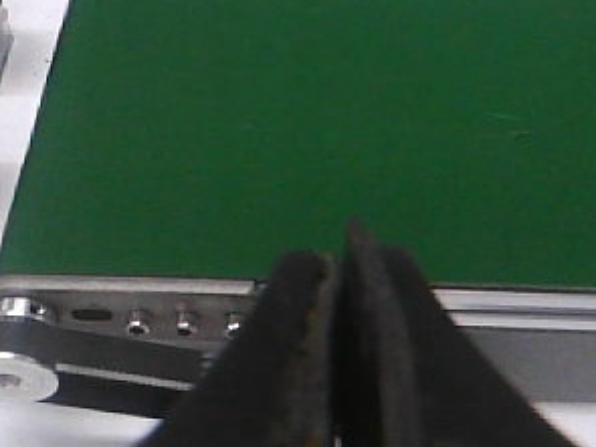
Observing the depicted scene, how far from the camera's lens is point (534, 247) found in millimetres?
301

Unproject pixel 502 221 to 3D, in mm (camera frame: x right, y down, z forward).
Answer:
(63, -1, 307)

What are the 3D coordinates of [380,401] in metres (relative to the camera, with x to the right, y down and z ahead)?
(0.007, 0.015, 0.089)

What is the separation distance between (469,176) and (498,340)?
0.214 ft

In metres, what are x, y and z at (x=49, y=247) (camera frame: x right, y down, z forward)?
(-0.073, 0.007, 0.300)

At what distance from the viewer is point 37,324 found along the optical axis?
0.283 m

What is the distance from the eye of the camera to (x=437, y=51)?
13.72 inches

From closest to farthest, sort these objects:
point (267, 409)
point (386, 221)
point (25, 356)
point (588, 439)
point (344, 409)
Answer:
point (267, 409), point (344, 409), point (25, 356), point (386, 221), point (588, 439)

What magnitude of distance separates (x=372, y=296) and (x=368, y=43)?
25.6cm

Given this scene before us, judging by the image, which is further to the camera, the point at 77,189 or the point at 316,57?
the point at 316,57

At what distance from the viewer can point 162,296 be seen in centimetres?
29.1

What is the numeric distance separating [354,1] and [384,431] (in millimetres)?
295

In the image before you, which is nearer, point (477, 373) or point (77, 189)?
point (477, 373)

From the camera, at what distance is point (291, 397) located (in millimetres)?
85

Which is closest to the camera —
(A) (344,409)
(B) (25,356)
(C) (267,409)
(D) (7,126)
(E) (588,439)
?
(C) (267,409)

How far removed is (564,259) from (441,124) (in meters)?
0.062

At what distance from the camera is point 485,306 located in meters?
0.297

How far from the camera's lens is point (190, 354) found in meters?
0.294

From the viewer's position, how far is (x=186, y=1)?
36.1 centimetres

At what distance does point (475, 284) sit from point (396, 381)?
0.211 m

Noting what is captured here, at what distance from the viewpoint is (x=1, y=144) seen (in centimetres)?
41.1

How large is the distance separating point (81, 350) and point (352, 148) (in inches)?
4.09

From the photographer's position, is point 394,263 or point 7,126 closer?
point 394,263
